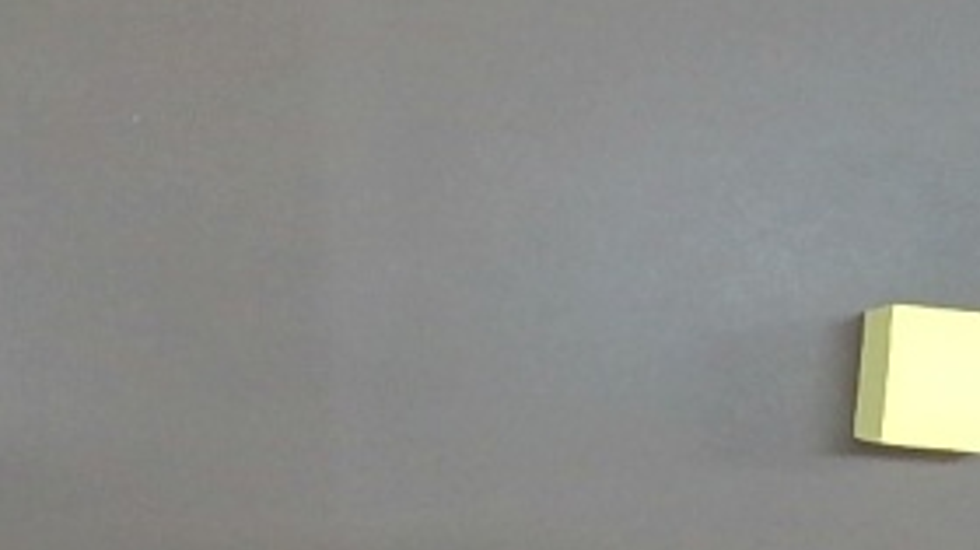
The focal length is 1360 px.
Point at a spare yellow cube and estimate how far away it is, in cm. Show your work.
Position in the image: (943, 383)
Opposite edges: (936, 454), (946, 310)
Apparent span = sqrt((946 - 936)**2 + (454 - 310)**2) = 144 px
Actual span ~ 6.3 cm
Depth = focal length * actual span / apparent span = 1360 * 6.3 / 144 = 59.5 cm
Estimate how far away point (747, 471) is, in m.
0.66
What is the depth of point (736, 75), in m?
0.66
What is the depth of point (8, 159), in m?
0.68
